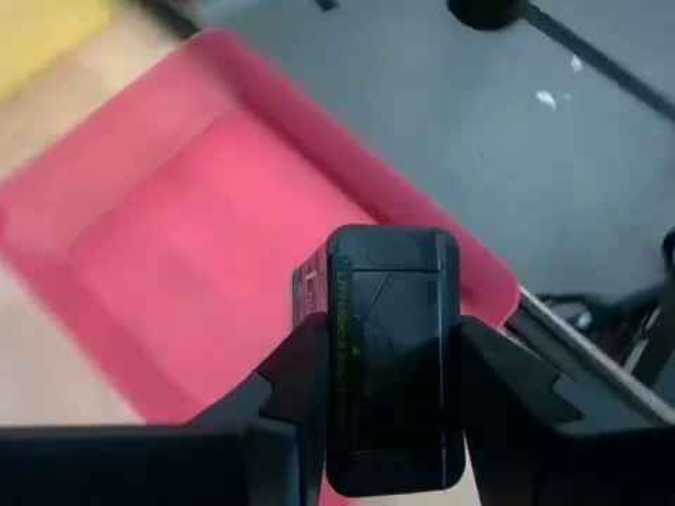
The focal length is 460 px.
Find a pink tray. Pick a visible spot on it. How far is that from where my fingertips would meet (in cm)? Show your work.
Where the fingertips would meet: at (396, 332), depth: about 10.9 cm
Pink tray: at (156, 224), depth: about 31.6 cm
Forward = object depth - fingertip depth = 31.6 - 10.9 = 20.7 cm
Right of the fingertips: about -14.6 cm
Down from the fingertips: about -4.0 cm
Straight-line distance = sqrt(forward^2 + right^2 + down^2) = sqrt(20.7^2 + (-14.6)^2 + (-4.0)^2) = 25.6 cm
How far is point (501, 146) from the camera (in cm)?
127.0
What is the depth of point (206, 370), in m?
0.289
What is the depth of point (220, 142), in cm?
33.3
